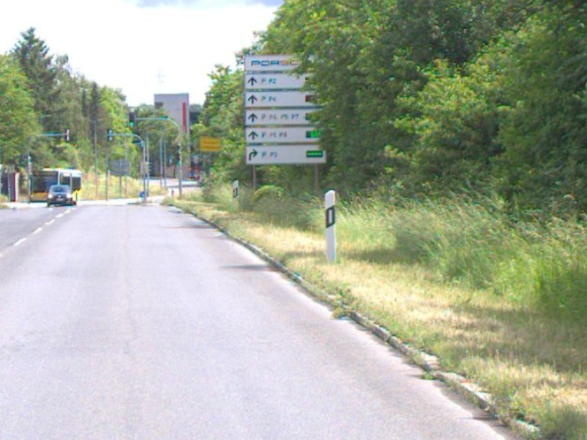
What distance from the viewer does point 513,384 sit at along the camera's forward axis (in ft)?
64.5

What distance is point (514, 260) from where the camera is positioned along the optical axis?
3588cm

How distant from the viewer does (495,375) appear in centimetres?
2042

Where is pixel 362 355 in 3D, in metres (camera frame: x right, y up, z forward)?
(0.55, -1.07, 24.22)

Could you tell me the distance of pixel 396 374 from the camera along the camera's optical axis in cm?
2200

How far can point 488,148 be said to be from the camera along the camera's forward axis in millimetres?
58631

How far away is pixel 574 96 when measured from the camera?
4467 cm

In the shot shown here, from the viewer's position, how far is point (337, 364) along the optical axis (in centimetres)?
2322

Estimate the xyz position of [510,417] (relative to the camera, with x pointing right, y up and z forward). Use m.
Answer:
(1.30, -1.17, 18.19)

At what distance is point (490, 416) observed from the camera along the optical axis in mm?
18376

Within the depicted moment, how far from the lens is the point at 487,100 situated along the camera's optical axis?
58.3 m

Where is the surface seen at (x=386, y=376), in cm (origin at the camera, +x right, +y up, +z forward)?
(66, -112, 2175)
